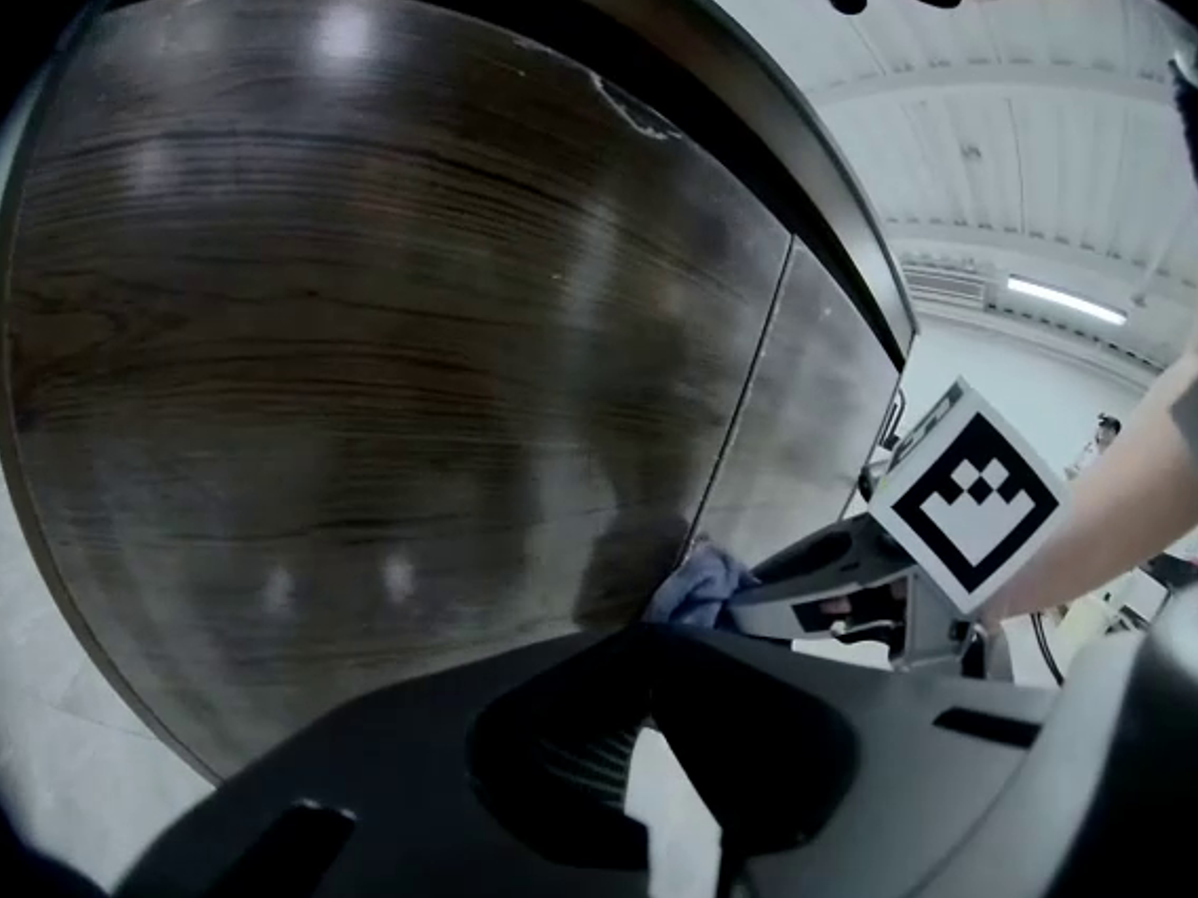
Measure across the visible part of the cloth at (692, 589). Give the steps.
Actual size ≈ 4.1 cm
Opposite edges: (672, 573), (719, 612)
Size in pixels = √((719 - 672)² + (612 - 573)²) = 61 px
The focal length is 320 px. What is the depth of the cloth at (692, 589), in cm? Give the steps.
Depth = focal length · actual size / size in pixels = 320 · 4.1 / 61 = 21.5 cm
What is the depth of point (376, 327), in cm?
8.2
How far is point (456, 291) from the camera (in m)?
0.09
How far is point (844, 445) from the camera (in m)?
0.36
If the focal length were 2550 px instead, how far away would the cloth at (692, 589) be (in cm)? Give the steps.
Depth = focal length · actual size / size in pixels = 2550 · 4.1 / 61 = 171.4 cm
